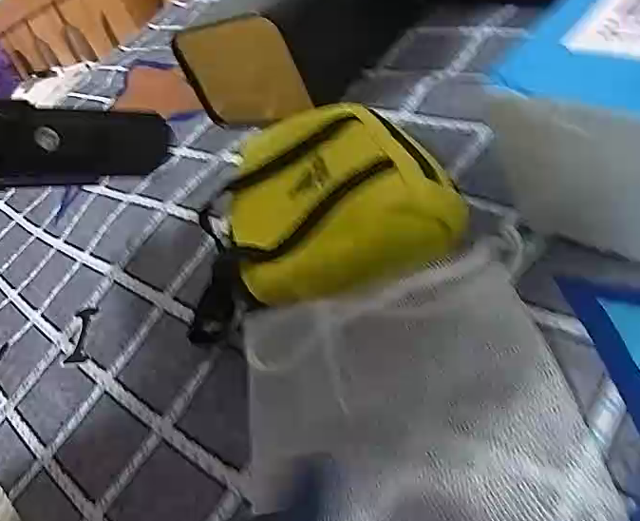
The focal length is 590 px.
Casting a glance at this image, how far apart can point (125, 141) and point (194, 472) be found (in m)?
0.098

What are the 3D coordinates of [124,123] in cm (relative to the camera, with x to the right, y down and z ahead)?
(-5.6, -3.8, 15.3)

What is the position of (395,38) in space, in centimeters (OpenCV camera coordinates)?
(3.6, -12.2, 30.4)

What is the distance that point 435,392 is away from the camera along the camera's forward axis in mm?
151

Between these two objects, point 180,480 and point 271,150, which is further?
point 271,150

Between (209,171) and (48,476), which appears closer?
(48,476)

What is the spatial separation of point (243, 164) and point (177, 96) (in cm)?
17.1

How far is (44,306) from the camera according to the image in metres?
0.278

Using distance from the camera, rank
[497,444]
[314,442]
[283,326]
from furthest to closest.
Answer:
1. [283,326]
2. [314,442]
3. [497,444]

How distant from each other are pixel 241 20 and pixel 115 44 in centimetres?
107.5

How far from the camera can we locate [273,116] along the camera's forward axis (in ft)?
0.953

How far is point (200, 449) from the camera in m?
0.177

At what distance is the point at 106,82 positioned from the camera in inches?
18.95

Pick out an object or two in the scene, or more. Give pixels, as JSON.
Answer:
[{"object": "mesh bag", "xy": [436, 457]}]

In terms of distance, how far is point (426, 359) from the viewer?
157 mm

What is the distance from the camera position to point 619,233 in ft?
0.480

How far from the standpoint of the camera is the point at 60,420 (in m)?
0.214

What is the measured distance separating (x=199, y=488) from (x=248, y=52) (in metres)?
0.188
